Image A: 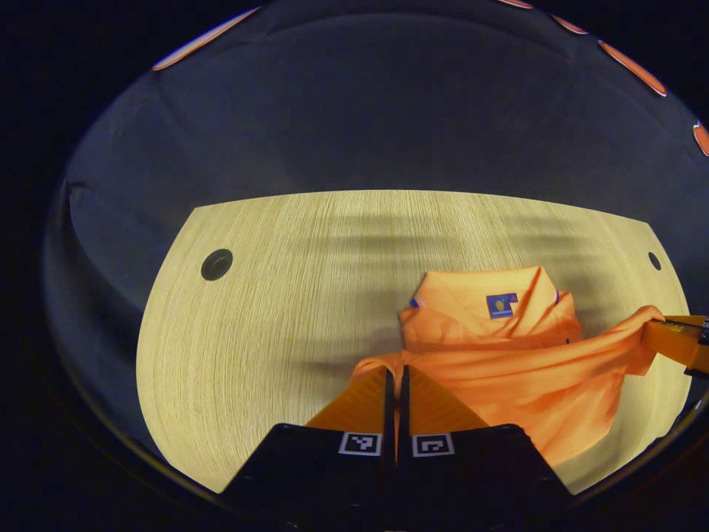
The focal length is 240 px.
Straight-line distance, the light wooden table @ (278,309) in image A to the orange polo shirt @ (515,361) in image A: 26.0 centimeters.
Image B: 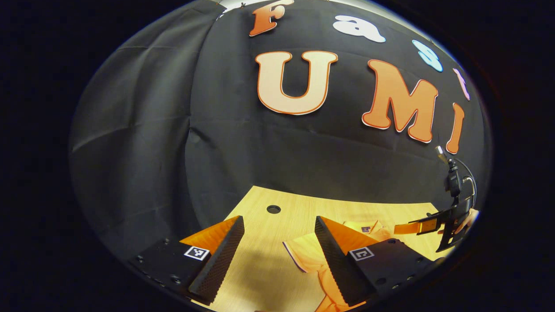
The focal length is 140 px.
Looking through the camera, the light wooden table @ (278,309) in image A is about 26.6 centimeters away.
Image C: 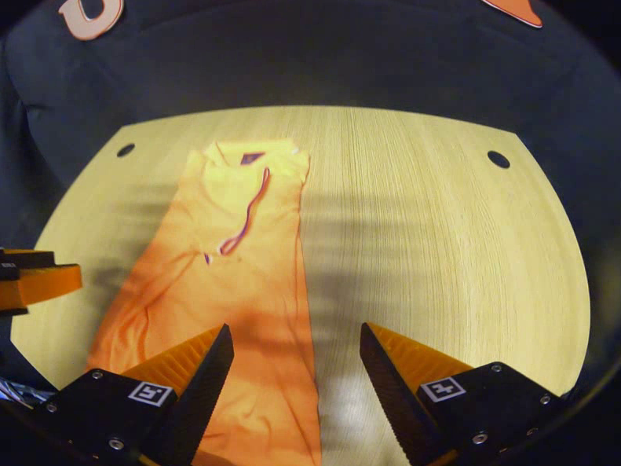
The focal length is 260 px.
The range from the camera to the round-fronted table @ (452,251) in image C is 28.0 centimeters.
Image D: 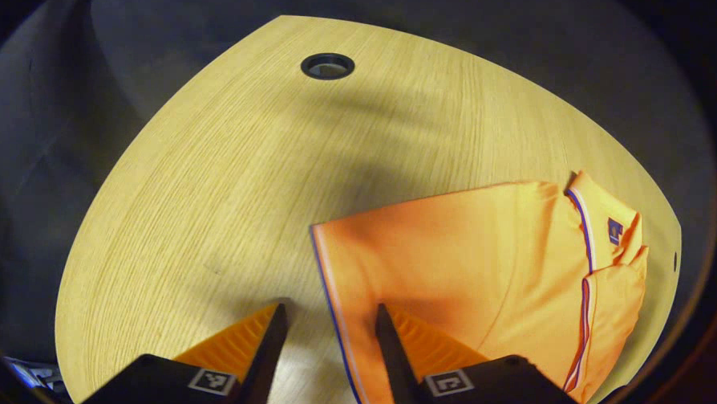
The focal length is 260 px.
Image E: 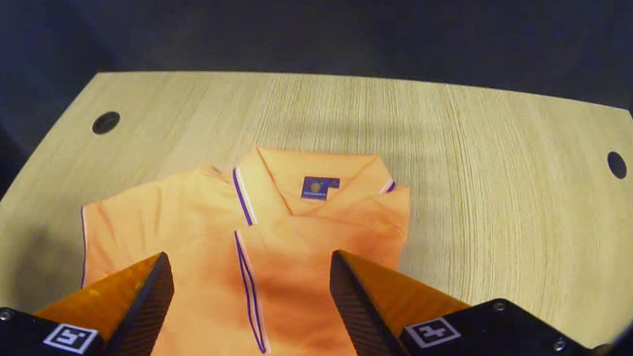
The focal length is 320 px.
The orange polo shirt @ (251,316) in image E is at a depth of 26.0 centimeters.
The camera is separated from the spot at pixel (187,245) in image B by 6.8 centimeters.
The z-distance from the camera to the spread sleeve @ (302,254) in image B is 30.4 centimeters.
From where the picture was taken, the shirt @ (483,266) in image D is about 16.5 centimeters away.
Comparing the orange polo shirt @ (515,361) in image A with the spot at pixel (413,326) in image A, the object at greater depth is the spot at pixel (413,326) in image A.
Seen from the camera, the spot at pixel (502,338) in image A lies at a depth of 20.0 centimeters.
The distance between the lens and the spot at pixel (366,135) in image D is 19.8 centimeters.
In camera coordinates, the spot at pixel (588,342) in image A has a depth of 14.4 centimeters.
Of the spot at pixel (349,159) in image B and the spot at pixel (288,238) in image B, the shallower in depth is the spot at pixel (288,238) in image B.
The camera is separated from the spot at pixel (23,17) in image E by 29.4 centimeters.
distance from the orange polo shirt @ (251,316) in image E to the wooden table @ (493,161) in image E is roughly 34.3 centimeters
